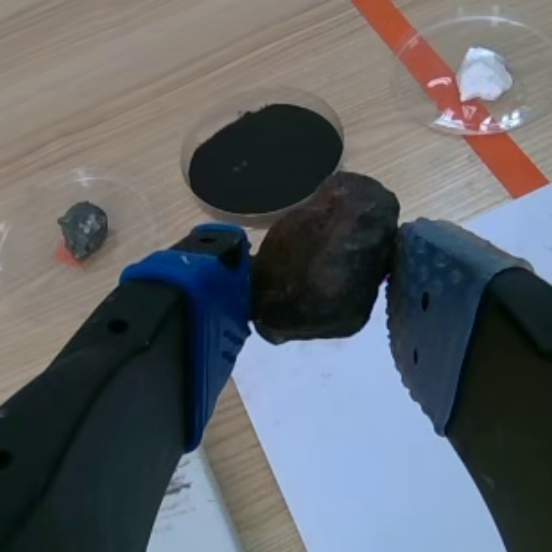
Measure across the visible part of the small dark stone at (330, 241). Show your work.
Real span ≈ 3.7 cm
Endpoints: (290, 338), (359, 175)
Span in the image = √((359 - 290)² + (338 - 175)²) = 177 px
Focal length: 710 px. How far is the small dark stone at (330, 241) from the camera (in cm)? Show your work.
Distance = focal length × real span / span in the image = 710 × 3.7 / 177 = 14.8 cm
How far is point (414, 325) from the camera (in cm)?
13.9
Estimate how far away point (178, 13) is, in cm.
46.8
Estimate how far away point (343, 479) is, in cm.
28.6
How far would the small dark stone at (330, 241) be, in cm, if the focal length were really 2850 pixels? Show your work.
Distance = focal length × real span / span in the image = 2850 × 3.7 / 177 = 59.6 cm
